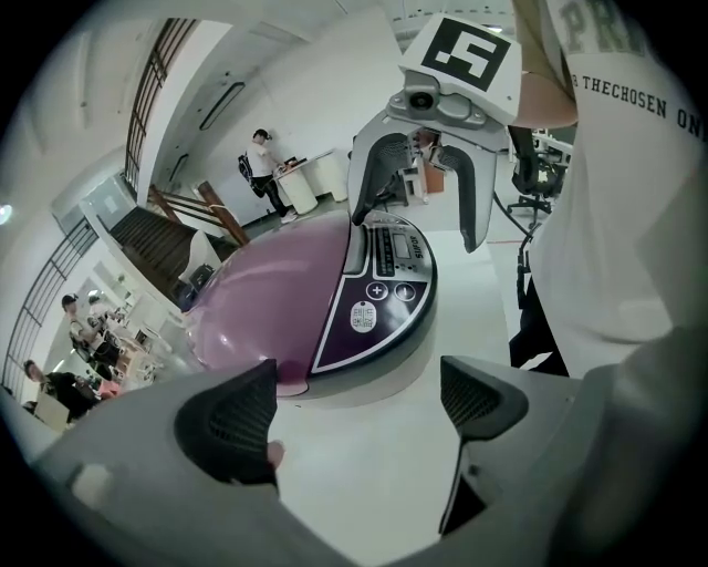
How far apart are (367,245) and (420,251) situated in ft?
0.163

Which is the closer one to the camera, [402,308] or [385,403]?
[402,308]

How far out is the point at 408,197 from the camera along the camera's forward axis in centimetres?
225.8

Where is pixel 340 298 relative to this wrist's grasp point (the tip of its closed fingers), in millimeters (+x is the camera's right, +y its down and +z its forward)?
(-20, -39, 7)

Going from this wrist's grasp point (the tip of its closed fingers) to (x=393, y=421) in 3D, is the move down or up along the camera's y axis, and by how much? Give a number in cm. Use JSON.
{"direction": "down", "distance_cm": 16.6}

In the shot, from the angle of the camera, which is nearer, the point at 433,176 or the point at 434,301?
the point at 434,301

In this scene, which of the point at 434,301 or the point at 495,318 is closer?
the point at 434,301

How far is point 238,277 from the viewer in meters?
0.117

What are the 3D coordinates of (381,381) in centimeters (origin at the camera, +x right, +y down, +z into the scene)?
(2.0, 8.5, 12.3)

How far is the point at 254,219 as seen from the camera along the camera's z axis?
12.184ft

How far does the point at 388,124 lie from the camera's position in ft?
0.380

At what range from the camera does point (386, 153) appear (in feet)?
0.480

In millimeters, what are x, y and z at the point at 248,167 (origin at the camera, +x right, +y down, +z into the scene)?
(-1638, -1668, 1978)

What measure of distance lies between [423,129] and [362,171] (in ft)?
0.222

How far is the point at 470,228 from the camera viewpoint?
125 millimetres

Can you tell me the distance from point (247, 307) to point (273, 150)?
344.9cm

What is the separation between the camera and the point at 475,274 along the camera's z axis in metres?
0.327

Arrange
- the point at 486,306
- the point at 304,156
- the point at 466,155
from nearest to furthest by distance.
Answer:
the point at 466,155
the point at 486,306
the point at 304,156

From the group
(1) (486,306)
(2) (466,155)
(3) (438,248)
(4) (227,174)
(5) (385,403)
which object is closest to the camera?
(2) (466,155)

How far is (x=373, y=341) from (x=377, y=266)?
0.061m

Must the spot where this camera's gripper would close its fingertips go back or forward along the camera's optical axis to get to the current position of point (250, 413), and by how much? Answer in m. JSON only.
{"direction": "back", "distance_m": 0.062}

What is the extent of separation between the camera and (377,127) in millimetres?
120

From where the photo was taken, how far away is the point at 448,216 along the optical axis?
1778 mm

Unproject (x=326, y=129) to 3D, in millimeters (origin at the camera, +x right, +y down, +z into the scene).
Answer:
(-449, -2236, 1981)

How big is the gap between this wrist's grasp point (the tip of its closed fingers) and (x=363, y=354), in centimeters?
1.8

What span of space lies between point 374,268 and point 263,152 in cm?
298.1

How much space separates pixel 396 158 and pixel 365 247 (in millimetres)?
116
